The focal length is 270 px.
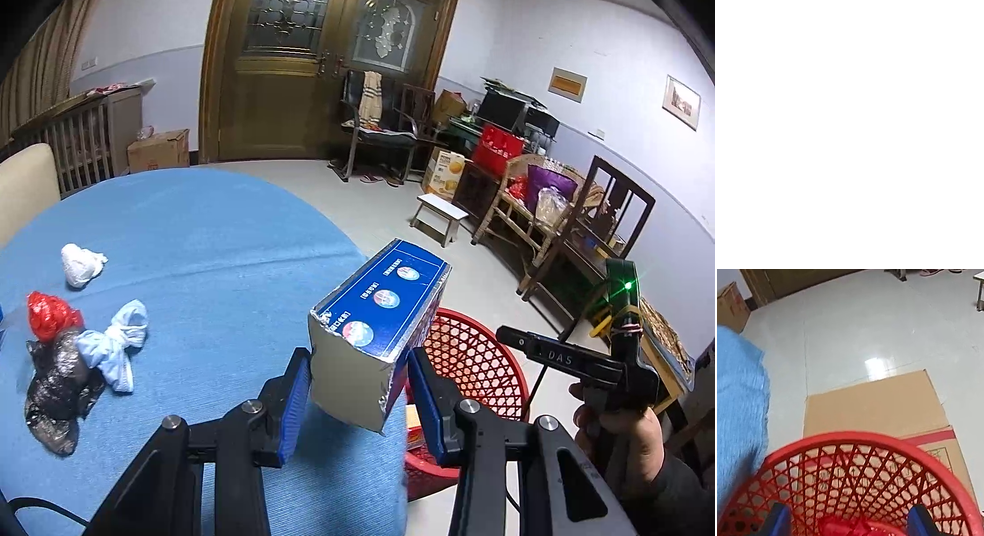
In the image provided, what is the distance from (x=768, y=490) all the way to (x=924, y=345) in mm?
1174

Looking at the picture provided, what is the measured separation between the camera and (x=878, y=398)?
449mm

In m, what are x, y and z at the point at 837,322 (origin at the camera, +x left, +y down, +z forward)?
(0.079, -0.513, 1.689)

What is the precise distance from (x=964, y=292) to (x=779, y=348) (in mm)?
1265

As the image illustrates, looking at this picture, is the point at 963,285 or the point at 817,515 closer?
the point at 817,515

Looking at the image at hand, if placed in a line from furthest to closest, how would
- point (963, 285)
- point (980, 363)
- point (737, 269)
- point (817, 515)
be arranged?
1. point (737, 269)
2. point (963, 285)
3. point (980, 363)
4. point (817, 515)

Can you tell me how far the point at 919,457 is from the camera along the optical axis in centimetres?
21.0

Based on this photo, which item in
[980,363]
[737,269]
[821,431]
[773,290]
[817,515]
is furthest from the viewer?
[773,290]

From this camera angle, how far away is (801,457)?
0.841 ft

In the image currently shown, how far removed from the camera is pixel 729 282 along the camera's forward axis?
7.138 feet

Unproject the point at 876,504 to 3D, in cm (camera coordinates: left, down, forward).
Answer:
(-2.9, 11.3, 28.4)

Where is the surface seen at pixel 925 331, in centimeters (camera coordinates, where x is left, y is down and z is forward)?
(-39.1, -38.2, 136.0)

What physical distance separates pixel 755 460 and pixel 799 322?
1784mm

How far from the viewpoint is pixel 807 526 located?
0.291 metres

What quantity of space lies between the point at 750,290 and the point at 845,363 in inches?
62.06

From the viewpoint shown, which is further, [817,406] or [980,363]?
[980,363]

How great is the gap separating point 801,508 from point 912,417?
219mm

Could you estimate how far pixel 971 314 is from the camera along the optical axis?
53.99 inches

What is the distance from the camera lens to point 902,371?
118.4 centimetres

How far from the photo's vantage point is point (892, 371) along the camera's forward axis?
3.958ft

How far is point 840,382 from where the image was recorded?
1.251 meters

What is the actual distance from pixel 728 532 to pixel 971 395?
0.972 meters

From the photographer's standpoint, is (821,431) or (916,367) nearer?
(821,431)
